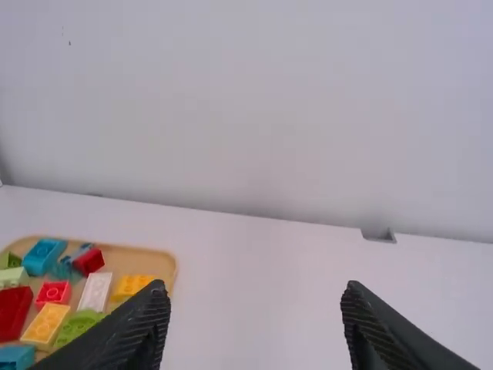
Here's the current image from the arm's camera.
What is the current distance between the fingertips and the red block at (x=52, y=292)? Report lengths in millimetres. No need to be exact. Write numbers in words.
four hundred eighteen millimetres

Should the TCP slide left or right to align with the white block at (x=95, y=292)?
left

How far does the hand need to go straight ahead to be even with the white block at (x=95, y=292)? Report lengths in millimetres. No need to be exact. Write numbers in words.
two hundred thirty-five millimetres

